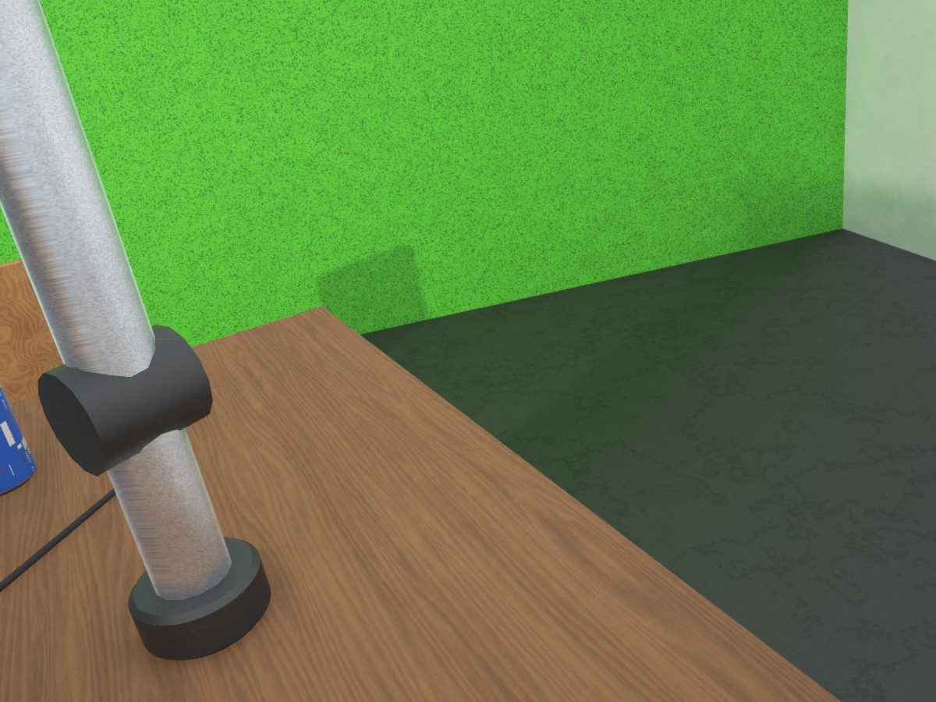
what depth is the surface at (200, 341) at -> Looks like 3.12 m.
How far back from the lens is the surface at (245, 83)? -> 2.82 m from the camera.
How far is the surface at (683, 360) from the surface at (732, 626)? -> Around 2.16 m.
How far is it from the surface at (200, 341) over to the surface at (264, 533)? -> 2.70 m or so.
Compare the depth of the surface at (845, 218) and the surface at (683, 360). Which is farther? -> The surface at (845, 218) is farther.
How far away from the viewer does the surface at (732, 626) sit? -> It's about 0.43 m away.
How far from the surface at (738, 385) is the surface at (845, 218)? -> About 1.57 m apart.
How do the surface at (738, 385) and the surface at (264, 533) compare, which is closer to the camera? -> Going with the surface at (264, 533).
